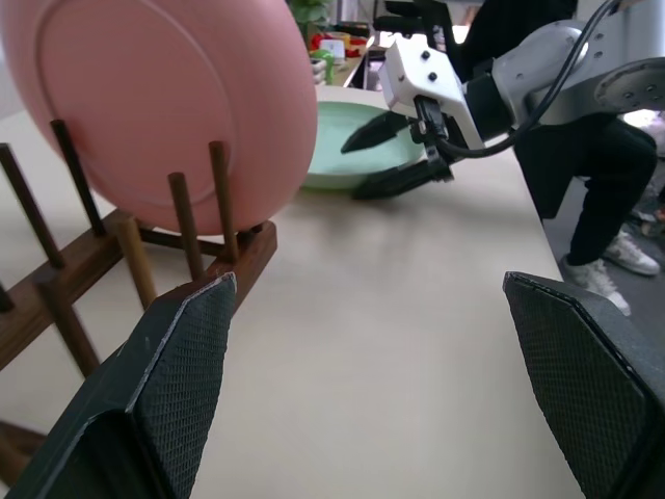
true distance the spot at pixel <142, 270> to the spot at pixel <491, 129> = 277 millimeters
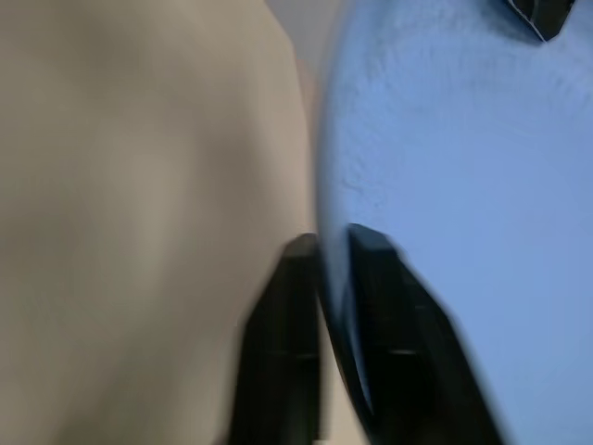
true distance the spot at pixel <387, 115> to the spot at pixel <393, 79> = 13 millimeters
